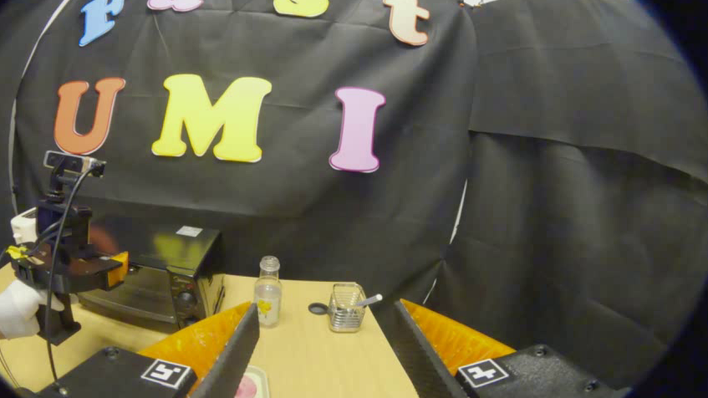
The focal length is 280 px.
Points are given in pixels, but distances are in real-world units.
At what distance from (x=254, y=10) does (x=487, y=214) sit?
1.150m

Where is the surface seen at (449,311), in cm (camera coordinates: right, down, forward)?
(38.5, 48.8, 91.4)

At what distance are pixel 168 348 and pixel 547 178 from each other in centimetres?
90.2

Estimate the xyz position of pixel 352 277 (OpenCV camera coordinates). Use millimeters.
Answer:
(-1, 306, 894)

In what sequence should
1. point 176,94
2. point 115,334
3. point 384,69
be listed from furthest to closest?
point 384,69
point 176,94
point 115,334

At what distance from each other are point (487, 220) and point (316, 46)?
2.905 feet

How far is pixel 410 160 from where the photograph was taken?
893 millimetres

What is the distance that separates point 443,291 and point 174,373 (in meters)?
1.063

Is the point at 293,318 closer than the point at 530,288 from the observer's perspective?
Yes

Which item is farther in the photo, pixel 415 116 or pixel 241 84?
pixel 415 116

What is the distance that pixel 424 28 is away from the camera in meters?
0.850

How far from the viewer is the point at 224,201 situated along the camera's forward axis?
73.4cm

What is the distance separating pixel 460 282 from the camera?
90.3 cm

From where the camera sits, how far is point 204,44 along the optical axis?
0.635m

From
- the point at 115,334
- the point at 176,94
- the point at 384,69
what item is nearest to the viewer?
the point at 115,334

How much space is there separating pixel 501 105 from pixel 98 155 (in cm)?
137.0

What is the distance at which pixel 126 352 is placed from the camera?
53 mm

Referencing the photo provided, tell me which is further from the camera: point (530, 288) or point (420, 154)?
point (420, 154)

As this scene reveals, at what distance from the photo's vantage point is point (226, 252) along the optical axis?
75.0 centimetres

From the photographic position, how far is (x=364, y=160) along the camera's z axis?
2.760 ft

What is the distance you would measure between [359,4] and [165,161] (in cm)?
95.2

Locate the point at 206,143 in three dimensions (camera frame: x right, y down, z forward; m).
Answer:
(-0.434, -0.193, 0.699)

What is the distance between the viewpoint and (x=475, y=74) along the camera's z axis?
35.93 inches
